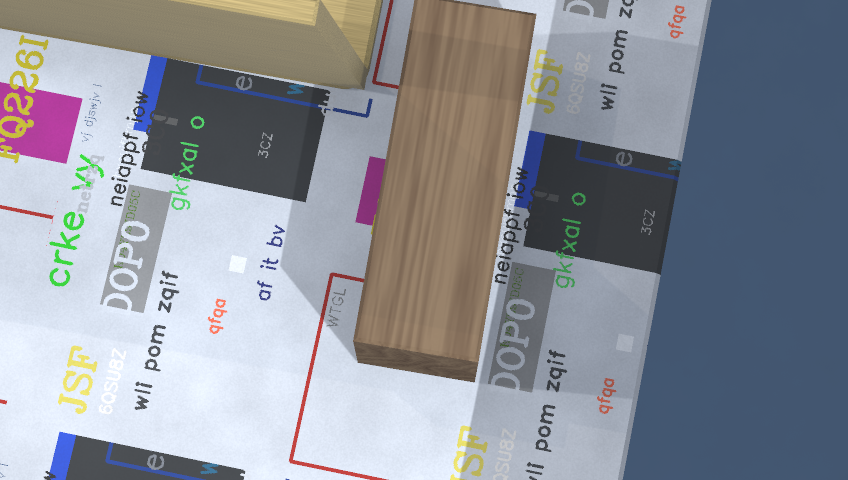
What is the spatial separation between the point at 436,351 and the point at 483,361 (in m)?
0.060

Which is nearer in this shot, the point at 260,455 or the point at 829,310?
the point at 260,455

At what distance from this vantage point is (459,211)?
737 mm

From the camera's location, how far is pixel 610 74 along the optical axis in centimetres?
80.8

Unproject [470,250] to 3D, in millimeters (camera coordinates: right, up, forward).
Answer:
(17, -4, 734)

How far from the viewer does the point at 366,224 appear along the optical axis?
795 millimetres

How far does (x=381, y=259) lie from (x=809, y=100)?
861mm

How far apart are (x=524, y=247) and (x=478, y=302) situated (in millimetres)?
69

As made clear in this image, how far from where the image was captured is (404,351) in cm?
73.2

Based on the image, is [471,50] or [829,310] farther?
[829,310]

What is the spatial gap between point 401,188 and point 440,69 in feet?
0.157

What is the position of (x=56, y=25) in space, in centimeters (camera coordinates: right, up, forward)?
(-13.7, 8.0, 75.0)

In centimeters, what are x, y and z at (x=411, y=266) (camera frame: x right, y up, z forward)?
(-0.5, -1.0, 73.3)

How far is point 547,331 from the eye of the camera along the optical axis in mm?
786

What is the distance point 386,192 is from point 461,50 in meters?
0.061

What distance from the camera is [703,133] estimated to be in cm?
152.3

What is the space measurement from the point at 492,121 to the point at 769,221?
2.628 ft

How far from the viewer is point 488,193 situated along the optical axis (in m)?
0.739

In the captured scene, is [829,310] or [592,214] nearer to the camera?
[592,214]

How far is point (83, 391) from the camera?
0.781 metres

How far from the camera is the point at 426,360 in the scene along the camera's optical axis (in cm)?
74.5
